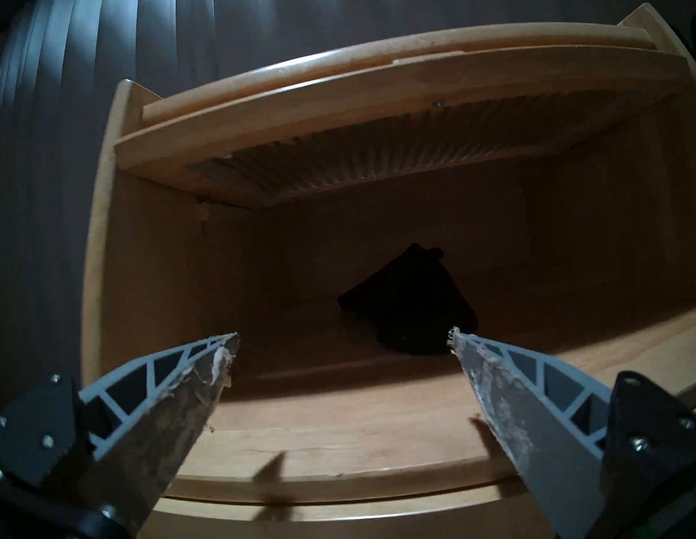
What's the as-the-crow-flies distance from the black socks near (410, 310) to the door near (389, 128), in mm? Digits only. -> 141
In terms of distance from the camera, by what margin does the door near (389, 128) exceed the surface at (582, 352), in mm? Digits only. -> 33
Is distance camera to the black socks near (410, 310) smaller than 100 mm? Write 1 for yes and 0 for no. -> 0
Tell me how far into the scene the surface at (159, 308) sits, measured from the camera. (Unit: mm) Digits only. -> 183
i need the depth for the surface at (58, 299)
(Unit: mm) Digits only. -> 1082
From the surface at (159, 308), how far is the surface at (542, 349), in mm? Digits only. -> 238
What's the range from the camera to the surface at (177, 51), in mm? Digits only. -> 994
